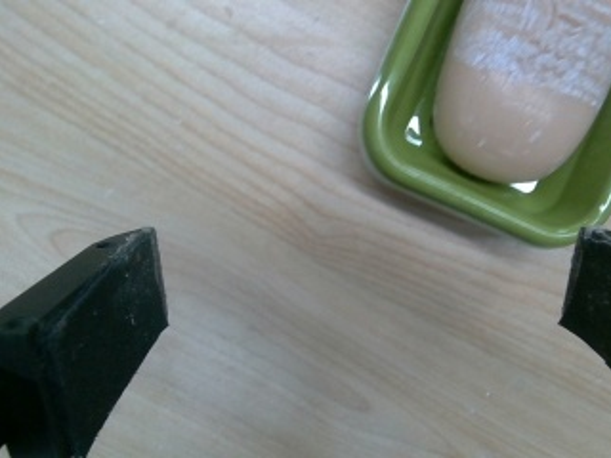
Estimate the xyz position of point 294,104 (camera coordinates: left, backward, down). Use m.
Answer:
(0.004, -0.173, -0.052)

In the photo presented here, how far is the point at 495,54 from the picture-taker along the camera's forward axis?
132 millimetres

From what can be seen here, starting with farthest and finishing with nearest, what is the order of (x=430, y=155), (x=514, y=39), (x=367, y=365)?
(x=367, y=365)
(x=430, y=155)
(x=514, y=39)

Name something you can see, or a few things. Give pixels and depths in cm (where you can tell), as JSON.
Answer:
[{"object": "green dish", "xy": [531, 203]}, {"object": "pale soap bar", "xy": [531, 105], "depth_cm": 13.1}]

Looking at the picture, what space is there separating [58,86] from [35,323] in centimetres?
15.4

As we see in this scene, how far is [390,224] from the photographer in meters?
0.175

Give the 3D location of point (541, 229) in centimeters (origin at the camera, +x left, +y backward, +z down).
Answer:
(-8.3, -13.9, 0.0)

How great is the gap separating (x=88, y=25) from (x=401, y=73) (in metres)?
0.129

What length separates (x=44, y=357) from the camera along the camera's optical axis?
2.29 inches

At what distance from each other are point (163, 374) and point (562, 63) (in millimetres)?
198

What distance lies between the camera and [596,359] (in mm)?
176

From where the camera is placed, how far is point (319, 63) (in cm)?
17.1

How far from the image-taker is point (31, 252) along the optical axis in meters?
0.186

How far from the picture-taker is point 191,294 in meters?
0.184

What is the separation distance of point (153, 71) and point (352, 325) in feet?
0.444

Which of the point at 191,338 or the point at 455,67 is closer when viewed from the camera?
the point at 455,67

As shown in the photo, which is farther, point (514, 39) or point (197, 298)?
point (197, 298)

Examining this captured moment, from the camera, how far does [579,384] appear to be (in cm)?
17.8
